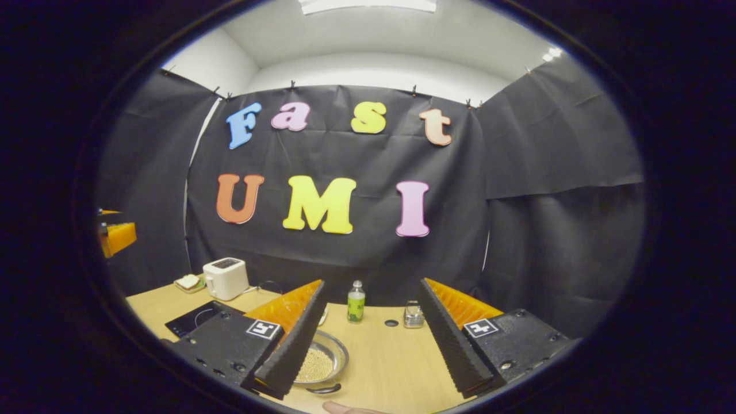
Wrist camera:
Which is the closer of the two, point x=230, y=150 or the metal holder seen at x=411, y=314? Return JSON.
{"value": "metal holder seen at x=411, y=314"}
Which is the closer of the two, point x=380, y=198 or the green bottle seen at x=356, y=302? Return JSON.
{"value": "green bottle seen at x=356, y=302"}
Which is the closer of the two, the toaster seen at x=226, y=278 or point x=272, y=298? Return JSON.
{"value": "toaster seen at x=226, y=278"}
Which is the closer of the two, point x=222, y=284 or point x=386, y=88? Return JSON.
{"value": "point x=222, y=284"}
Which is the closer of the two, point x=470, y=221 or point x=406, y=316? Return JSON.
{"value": "point x=406, y=316"}
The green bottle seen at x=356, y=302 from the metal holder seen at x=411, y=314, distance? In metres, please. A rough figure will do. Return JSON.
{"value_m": 0.21}
